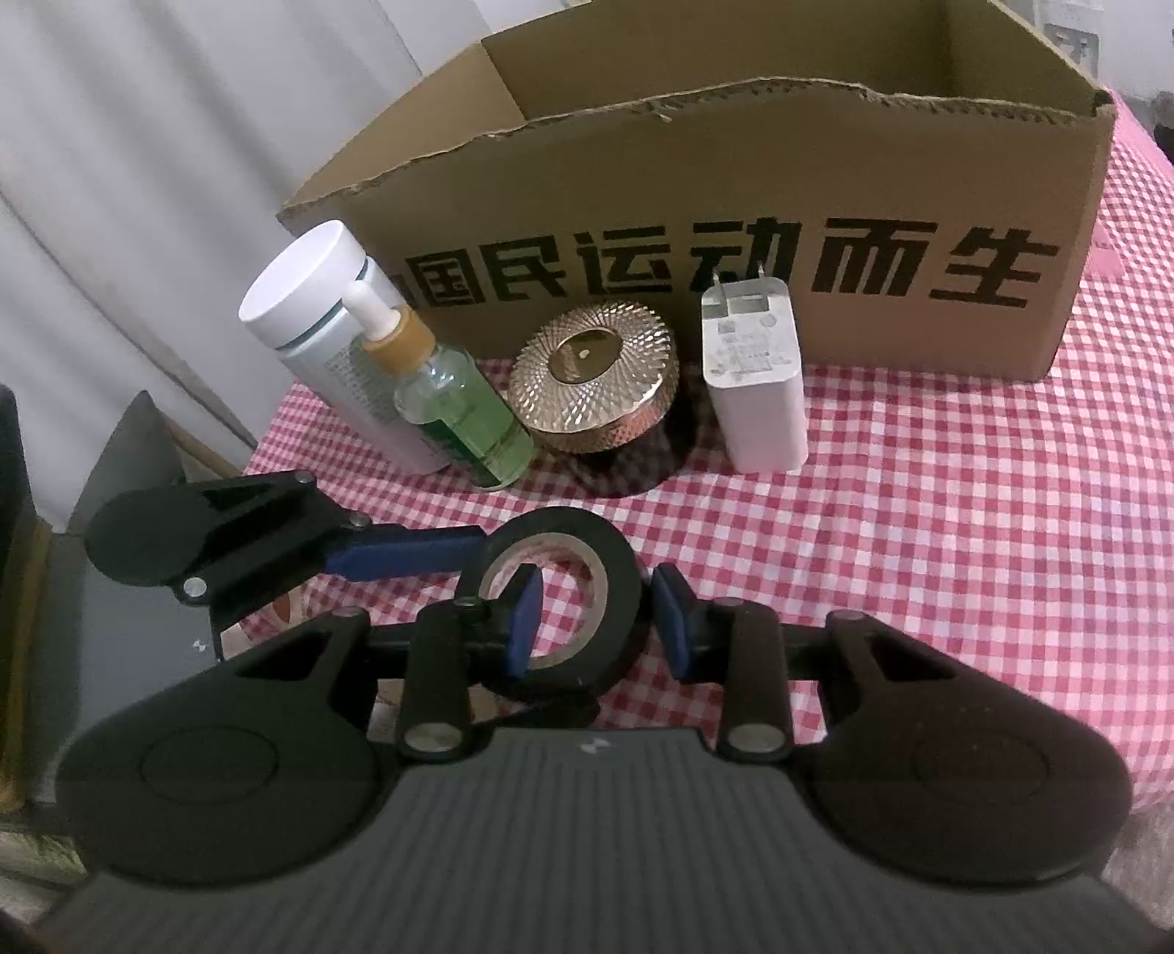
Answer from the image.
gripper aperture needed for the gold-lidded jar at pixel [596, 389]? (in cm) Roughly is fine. 5 cm
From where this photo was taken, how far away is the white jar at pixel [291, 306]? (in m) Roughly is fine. 0.16 m
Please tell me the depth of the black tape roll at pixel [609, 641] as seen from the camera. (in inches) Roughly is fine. 5 in
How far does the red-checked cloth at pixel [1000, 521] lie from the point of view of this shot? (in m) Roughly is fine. 0.14 m
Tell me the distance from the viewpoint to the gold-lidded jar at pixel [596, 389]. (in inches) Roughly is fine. 7 in
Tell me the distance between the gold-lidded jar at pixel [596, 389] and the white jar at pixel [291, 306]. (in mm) 107 mm
